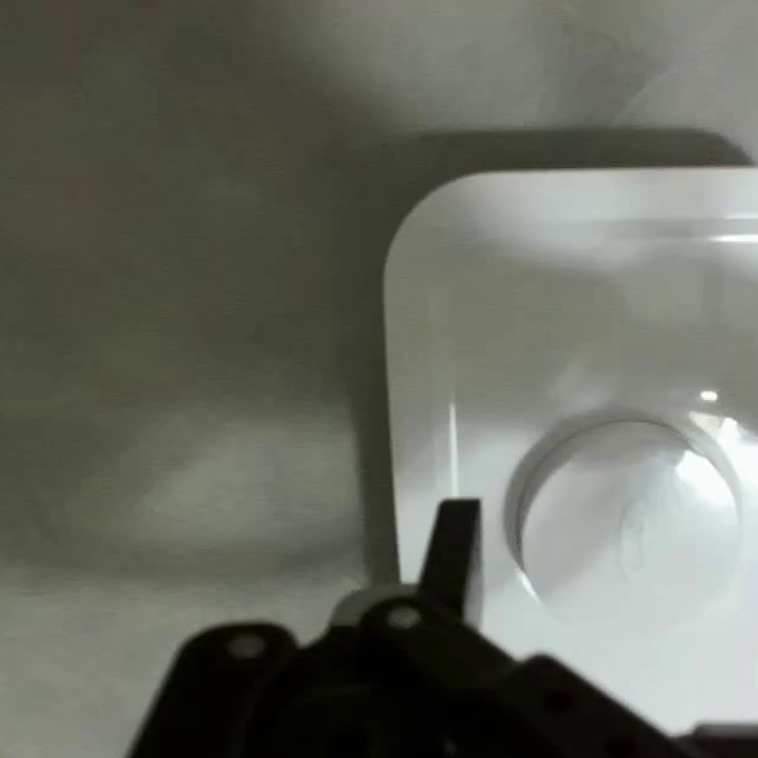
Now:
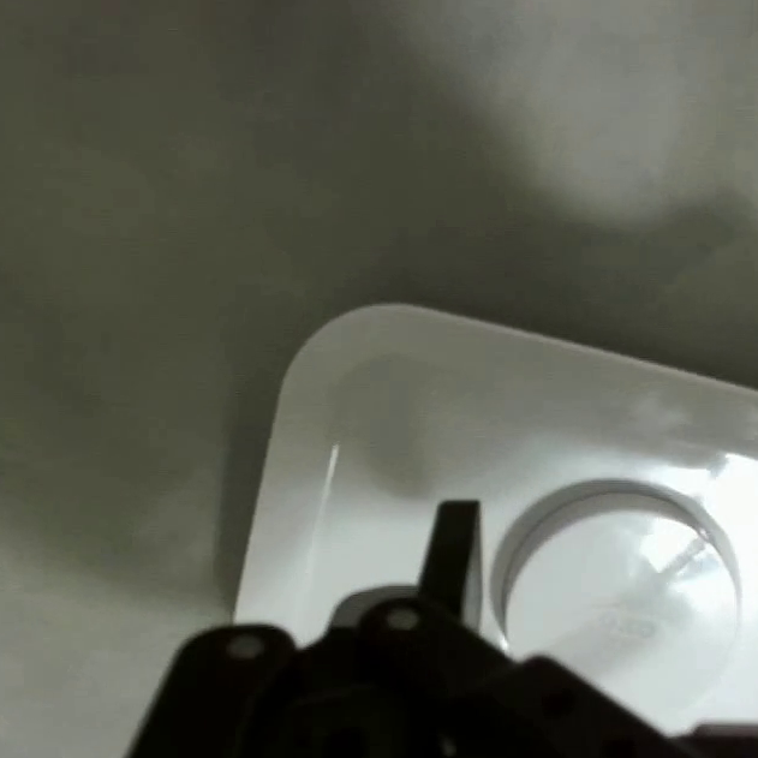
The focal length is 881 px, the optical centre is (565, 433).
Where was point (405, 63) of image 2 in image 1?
out of view
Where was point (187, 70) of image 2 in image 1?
out of view
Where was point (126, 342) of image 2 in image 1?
[89, 278]
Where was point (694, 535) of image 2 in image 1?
moved
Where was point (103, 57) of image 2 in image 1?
out of view
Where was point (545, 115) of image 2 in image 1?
out of view
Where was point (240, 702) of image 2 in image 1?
on the gripper
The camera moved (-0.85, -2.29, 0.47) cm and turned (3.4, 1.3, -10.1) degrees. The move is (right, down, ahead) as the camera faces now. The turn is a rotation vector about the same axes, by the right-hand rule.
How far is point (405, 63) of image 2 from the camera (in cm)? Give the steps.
Same point in image 1: out of view, so can't triangulate
Depth by eye: about 19.3 cm
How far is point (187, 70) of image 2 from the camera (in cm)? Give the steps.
Same point in image 1: out of view, so can't triangulate
Depth by eye: about 19.0 cm
